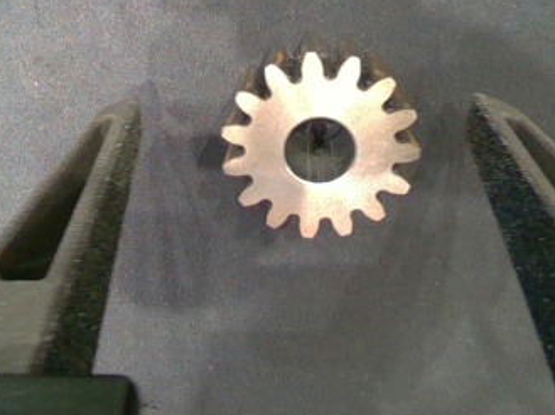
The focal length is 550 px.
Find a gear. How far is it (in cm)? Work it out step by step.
Pixel: (319, 110)
Edges: (230, 148), (412, 139)
Apparent size = sqrt((412 - 230)^2 + (148 - 139)^2) = 182 px
True size ≈ 3.9 cm
Depth = focal length * true size / apparent size = 550 * 3.9 / 182 = 11.8 cm
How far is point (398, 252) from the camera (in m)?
0.151
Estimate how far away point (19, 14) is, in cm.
13.6
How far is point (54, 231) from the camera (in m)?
0.093
